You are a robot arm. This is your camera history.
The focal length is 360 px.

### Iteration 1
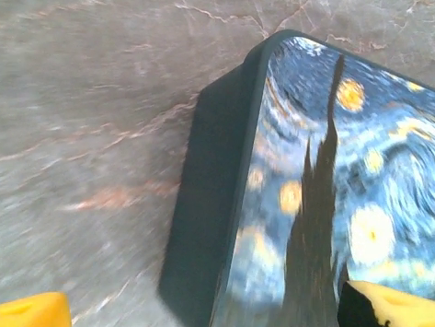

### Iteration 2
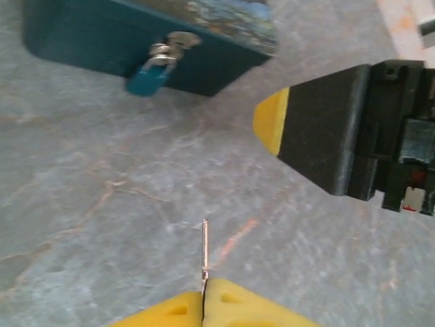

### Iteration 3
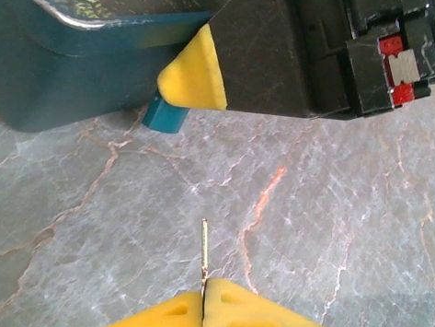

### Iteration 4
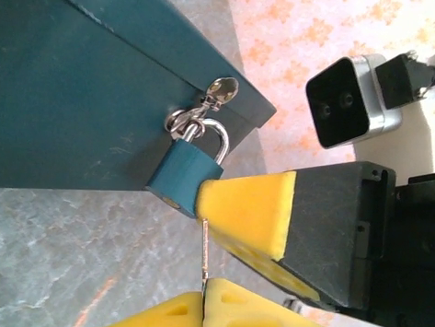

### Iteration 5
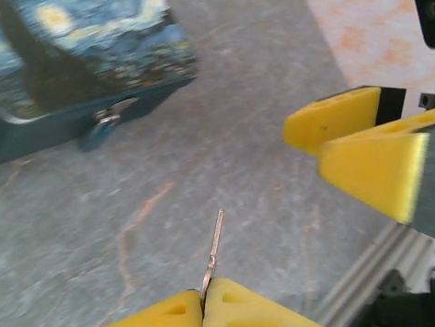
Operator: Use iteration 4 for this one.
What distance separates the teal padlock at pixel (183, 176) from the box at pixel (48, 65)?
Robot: ~70 millimetres
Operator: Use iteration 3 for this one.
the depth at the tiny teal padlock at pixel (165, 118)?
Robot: ~185 millimetres
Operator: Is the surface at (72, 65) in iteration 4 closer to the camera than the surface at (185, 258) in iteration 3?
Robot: yes
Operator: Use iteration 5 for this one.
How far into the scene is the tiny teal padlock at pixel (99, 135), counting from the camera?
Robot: ~279 millimetres
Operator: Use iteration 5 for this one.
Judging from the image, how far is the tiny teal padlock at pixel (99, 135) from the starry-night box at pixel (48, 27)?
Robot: ~88 millimetres
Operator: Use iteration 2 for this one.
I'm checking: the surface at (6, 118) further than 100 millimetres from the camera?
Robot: yes
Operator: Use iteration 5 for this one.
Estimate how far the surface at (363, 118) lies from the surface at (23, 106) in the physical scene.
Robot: ~195 millimetres
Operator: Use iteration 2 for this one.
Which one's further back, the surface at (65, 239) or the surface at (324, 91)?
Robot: the surface at (65, 239)
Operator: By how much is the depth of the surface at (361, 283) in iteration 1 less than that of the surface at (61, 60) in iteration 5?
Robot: 126 millimetres
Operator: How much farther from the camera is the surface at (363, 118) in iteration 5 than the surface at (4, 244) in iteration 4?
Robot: 47 millimetres
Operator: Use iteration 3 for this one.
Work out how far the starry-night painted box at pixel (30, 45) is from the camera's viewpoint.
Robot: ~118 millimetres
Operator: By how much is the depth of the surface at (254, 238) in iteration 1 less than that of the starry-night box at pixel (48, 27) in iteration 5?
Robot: 95 millimetres
